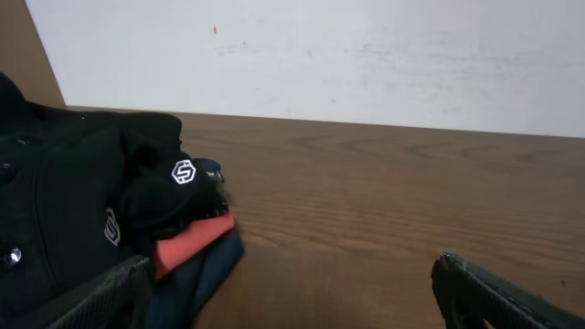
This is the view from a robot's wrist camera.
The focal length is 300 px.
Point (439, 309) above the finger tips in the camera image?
no
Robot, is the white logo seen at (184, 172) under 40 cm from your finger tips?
yes
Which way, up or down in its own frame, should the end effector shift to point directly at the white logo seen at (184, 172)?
down
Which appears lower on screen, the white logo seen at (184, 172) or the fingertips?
the fingertips
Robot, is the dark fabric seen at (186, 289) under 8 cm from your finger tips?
no
